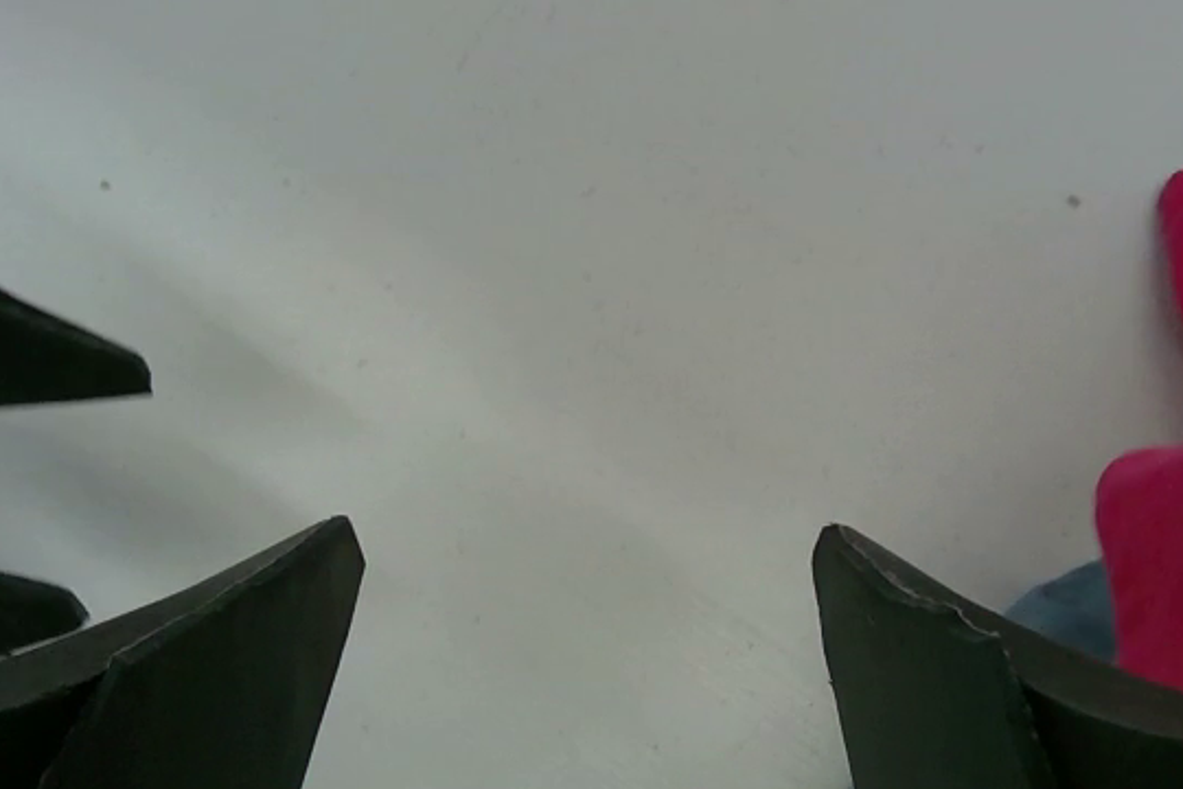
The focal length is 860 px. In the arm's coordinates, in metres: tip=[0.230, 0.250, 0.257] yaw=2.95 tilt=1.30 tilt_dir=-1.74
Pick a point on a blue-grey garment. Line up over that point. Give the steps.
Blue-grey garment: at (1070, 610)
Going straight down, the gripper lands at: (644, 709)
Error right in the picture: about 0.181 m
Error up in the picture: about 0.038 m
Picture right, in the arm's axes = (cos(yaw), sin(yaw)) = (cos(2.95), sin(2.95)) = (-0.982, 0.190)
Picture up, in the arm's axes = (-sin(yaw), cos(yaw)) = (-0.190, -0.982)
Move = error right * picture right + error up * picture up = 0.181 * (-0.982, 0.190) + 0.038 * (-0.190, -0.982) = (-0.185, -0.003) m
New position = tip + move = (0.230, 0.250) + (-0.185, -0.003) = (0.045, 0.247) m
Length of the move = sqrt((-0.185)^2 + (-0.003)^2) = 0.185 m
Lined up before the move (within 0.02 m)? 0.185 >= 0.02, so no
